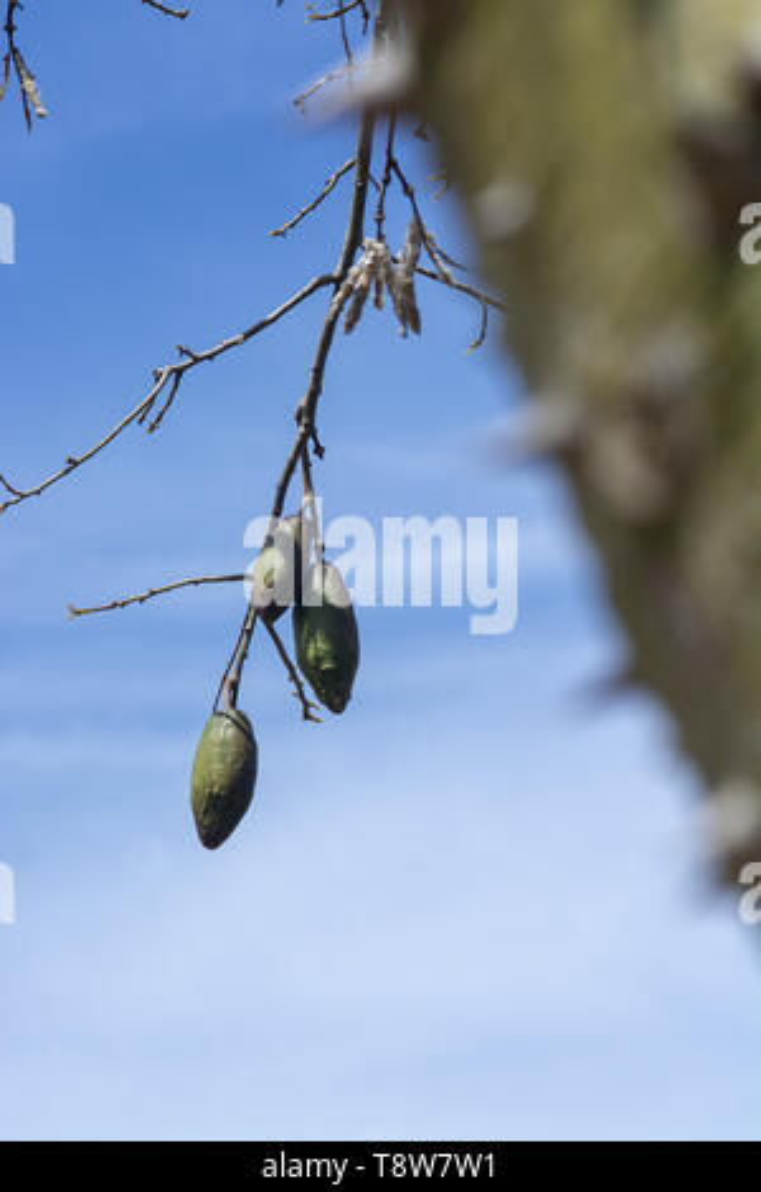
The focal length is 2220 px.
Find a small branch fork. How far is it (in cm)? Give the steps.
Location: (153, 594)
Edges: (69, 615), (244, 576)
Size in the image = sqrt((244 - 69)^2 + (615 - 576)^2) = 179 px
Physical size ≈ 17.3 cm
Distance = focal length * physical size / size in the image = 2220 * 17.3 / 179 = 214.6 cm
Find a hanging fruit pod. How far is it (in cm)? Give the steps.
Location: (328, 637)
Edges: (320, 564), (333, 711)
Size in the image = sqrt((333 - 320)^2 + (711 - 564)^2) = 148 px
Physical size ≈ 13.2 cm
Distance = focal length * physical size / size in the image = 2220 * 13.2 / 148 = 198.0 cm
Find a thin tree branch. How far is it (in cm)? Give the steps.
Location: (315, 376)
Edges: (229, 706), (381, 6)
Size in the image = sqrt((381 - 229)^2 + (706 - 6)^2) = 716 px
Physical size ≈ 66.2 cm
Distance = focal length * physical size / size in the image = 2220 * 66.2 / 716 = 205.3 cm
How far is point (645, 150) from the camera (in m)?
1.046
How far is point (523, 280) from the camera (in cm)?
106.4
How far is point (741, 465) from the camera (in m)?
1.034
